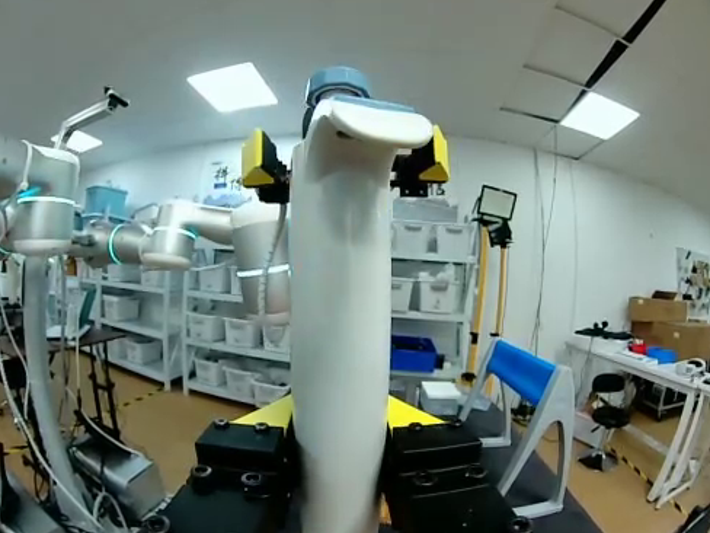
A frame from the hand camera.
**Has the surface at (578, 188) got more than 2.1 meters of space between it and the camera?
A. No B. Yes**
B

